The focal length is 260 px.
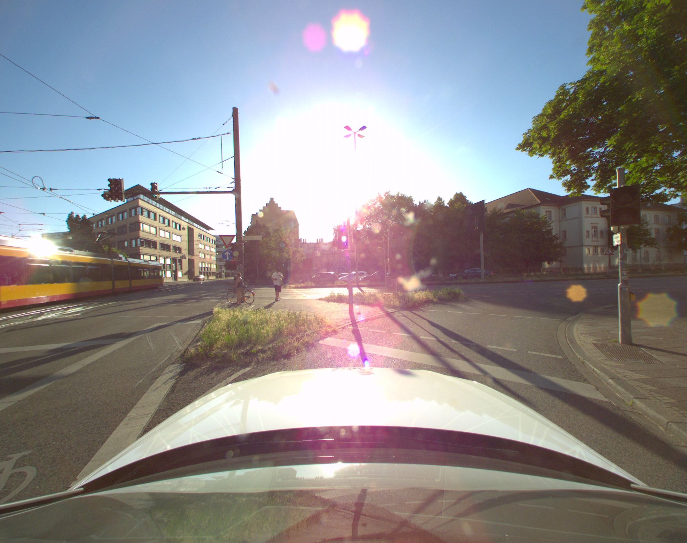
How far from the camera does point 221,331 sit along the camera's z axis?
213 inches

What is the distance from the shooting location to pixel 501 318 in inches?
324

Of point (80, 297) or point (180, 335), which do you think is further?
point (80, 297)

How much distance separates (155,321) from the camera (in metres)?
8.82

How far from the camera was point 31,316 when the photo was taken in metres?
10.3

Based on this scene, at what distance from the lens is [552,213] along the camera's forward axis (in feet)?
156

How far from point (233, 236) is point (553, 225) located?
2187 inches

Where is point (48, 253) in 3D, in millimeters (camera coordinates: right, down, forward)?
(-16208, -859, 13916)

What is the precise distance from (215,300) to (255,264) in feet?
104

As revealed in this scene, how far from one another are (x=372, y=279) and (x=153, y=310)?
18.3 metres

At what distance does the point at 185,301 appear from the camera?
15.1 m

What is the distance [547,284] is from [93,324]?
27.1 m

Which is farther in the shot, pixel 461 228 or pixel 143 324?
pixel 461 228

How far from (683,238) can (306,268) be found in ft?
249

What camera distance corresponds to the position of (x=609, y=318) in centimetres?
761

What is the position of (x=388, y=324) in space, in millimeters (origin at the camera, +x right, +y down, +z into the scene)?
(1157, 1537, 7406)

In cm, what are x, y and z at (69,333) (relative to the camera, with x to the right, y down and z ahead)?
(-757, 171, 699)

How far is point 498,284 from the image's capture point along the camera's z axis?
2118 cm

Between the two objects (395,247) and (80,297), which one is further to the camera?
(395,247)

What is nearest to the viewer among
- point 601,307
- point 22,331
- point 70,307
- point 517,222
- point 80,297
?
point 22,331

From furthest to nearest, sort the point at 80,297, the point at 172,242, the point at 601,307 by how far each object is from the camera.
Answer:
the point at 172,242
the point at 80,297
the point at 601,307

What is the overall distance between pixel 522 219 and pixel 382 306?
129ft

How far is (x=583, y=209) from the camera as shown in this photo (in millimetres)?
44160
